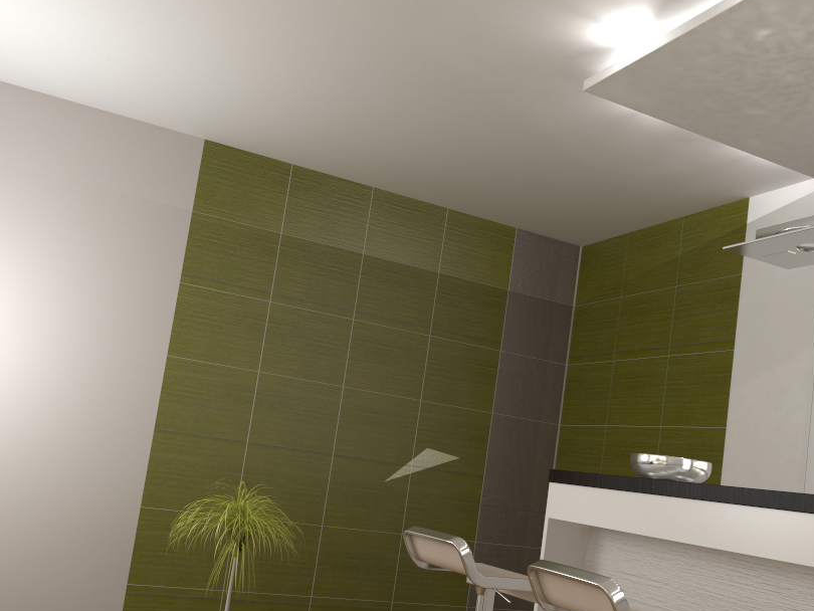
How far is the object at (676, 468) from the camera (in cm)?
349.1
